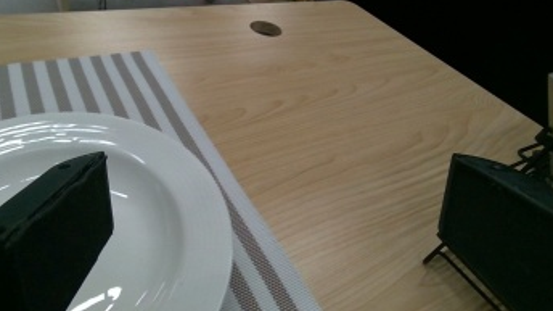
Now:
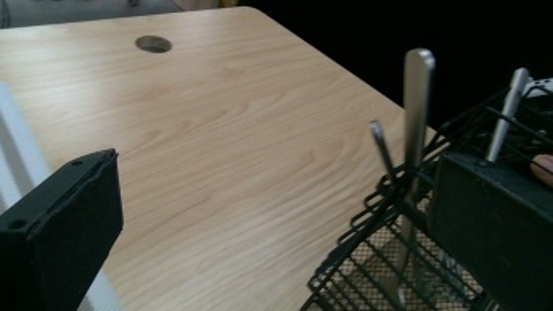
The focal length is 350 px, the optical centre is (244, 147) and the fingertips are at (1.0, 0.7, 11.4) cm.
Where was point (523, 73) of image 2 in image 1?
out of view
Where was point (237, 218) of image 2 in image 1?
[359, 179]
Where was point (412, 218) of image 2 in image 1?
out of view
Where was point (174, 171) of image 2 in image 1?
[299, 135]
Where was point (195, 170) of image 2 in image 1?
[317, 136]
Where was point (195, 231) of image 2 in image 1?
[324, 185]
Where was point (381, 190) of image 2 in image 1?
[543, 140]
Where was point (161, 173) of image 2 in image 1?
[288, 135]
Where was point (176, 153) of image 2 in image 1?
[298, 121]
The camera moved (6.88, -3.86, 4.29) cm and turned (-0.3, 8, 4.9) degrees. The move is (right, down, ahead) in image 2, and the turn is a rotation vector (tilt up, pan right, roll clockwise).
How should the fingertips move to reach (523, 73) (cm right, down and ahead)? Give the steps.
Same point in image 1: out of view, so can't triangulate
Estimated depth ~ 26.8 cm
Right of the camera ~ 21.6 cm
Down from the camera ~ -5.7 cm
Offset = (right, down, depth) - fingertips = (21.6, -5.7, 26.8) - (1.0, 0.7, 11.4) = (20.6, -6.4, 15.4) cm
Between the fingers? no
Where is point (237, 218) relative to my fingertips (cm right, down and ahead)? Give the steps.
Same point in image 1: (359, 179)
Lens distortion: small
Corrected for the turn = (359, 179) rotated by (0.3, -8, -4.9) degrees = (309, 169)
Disparity in x = 309 - 237 = 72 px
Pixels from centre = 309 - 244 = 65 px
Depth = (focal length * move right - pixels from centre * move ahead) / disparity = (350 * 6.88 - 65 * 4.29) / 72 = (2408 - 278.85) / 72 = 2129.15 / 72 = 29.6 cm
Right of the camera = (x - centre x) * depth / focal length = (237 - 244) * 29.6 / 350 = -0.6 cm
Down from the camera = (y - centre y) * depth / focal length = (218 - 147) * 29.6 / 350 = 6.0 cm
Offset = (right, down, depth) - fingertips = (-0.6, 6.0, 29.6) - (1.0, 0.7, 11.4) = (-1.6, 5.3, 18.2) cm
Between the fingers? no
